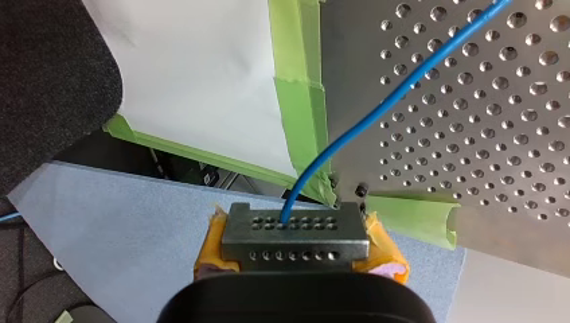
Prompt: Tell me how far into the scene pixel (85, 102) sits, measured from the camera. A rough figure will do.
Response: 0.47 metres

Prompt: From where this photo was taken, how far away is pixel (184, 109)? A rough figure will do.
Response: 0.43 metres

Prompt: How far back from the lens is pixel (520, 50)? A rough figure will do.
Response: 0.22 metres

